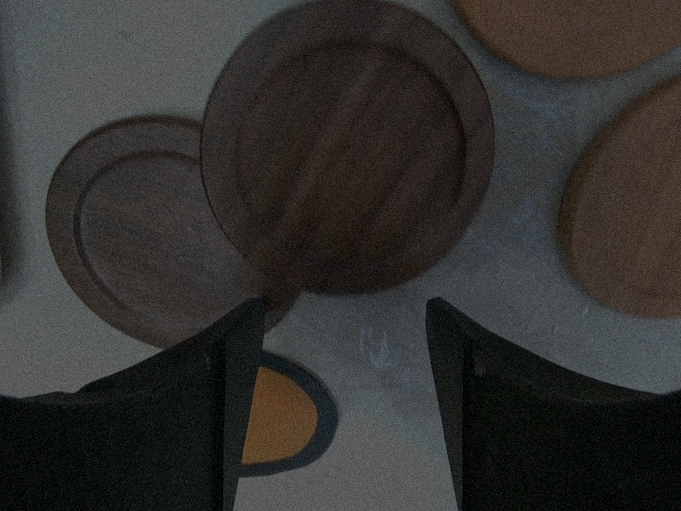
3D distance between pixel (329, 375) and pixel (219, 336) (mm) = 84
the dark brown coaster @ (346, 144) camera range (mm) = 128
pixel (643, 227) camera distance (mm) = 141
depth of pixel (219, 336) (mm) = 105
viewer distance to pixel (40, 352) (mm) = 175
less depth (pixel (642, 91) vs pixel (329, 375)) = pixel (642, 91)
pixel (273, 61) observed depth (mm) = 118
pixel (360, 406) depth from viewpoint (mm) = 188
